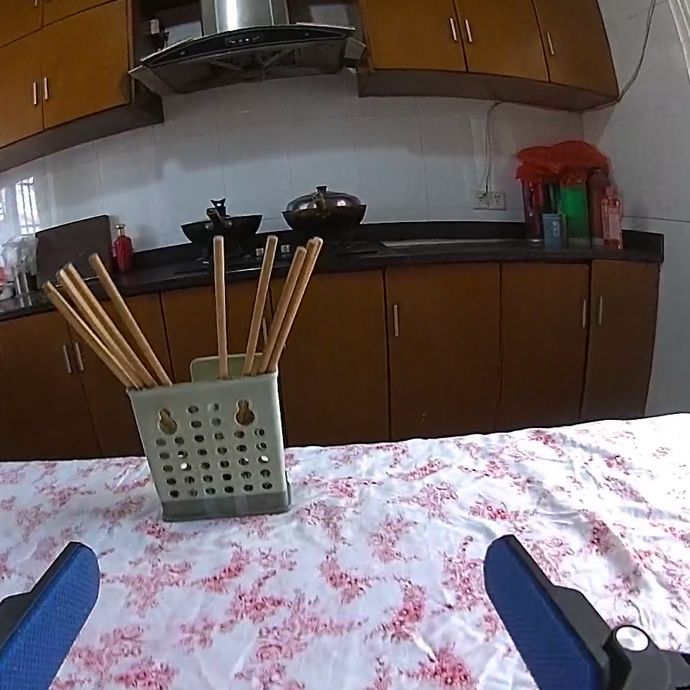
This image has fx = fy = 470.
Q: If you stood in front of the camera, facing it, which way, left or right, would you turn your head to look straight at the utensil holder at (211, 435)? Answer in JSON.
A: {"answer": "right"}
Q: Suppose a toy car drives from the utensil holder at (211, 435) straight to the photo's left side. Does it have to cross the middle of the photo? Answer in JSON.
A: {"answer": "no"}
